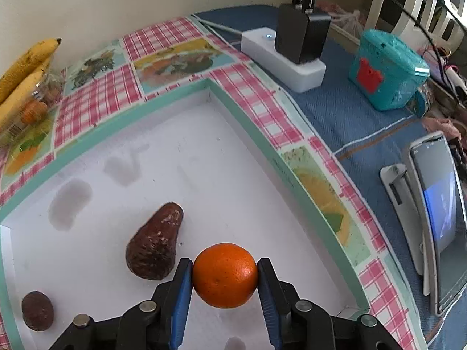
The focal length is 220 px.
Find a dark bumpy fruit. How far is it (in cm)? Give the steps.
Position in the image: (151, 247)
Endpoints: (133, 236), (176, 243)
Apparent size = sqrt((176 - 133)^2 + (243 - 236)^2) = 44 px
True size ≈ 2.9 cm
Depth = focal length * true size / apparent size = 220 * 2.9 / 44 = 14.5 cm
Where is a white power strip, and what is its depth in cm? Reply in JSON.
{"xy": [305, 77], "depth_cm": 19.7}
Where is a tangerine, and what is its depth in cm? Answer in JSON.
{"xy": [224, 276], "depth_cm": 10.3}
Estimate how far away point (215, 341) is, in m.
0.136
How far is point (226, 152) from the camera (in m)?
0.184
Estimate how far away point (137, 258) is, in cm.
13.2
